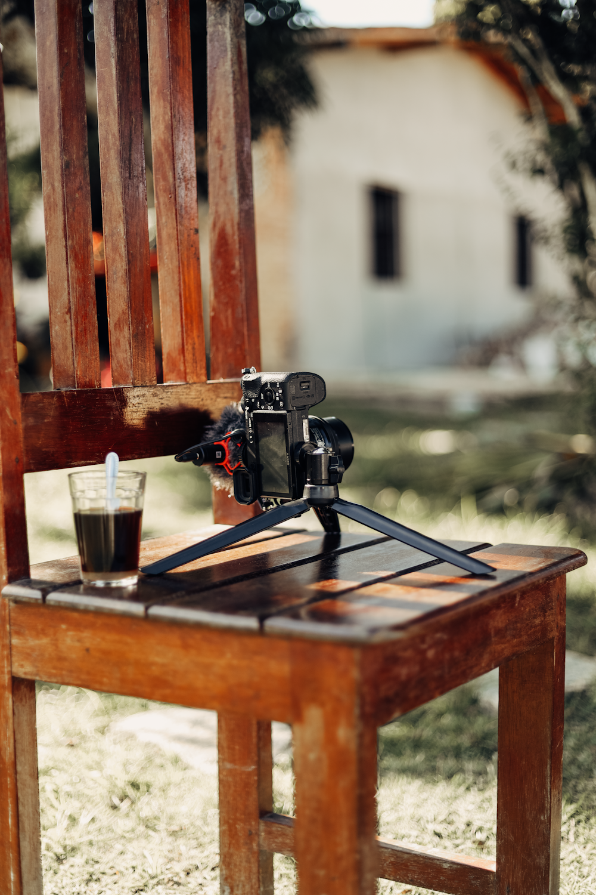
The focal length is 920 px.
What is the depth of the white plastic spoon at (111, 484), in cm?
101.1
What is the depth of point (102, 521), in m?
1.017
